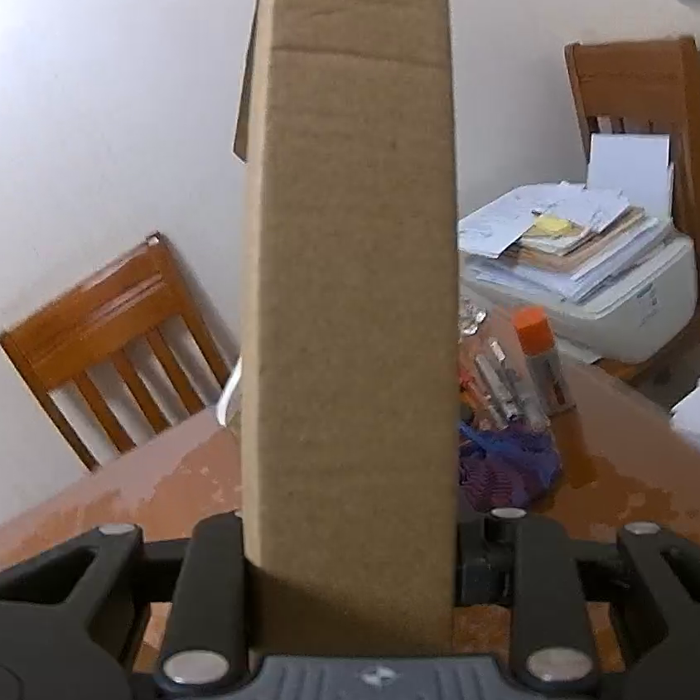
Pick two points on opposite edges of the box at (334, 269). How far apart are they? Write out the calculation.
Real size ≈ 3.2 cm
Endpoints: (244, 269), (457, 271)
Size in the image = √((457 − 244)² + (271 − 269)²) = 213 px
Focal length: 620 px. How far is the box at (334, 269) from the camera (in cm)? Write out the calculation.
Distance = focal length × real size / size in the image = 620 × 3.2 / 213 = 9.3 cm
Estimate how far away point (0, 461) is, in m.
1.137
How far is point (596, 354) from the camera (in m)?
0.979
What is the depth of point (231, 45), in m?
1.030
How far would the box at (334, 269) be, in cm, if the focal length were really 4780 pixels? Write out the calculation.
Distance = focal length × real size / size in the image = 4780 × 3.2 / 213 = 71.8 cm
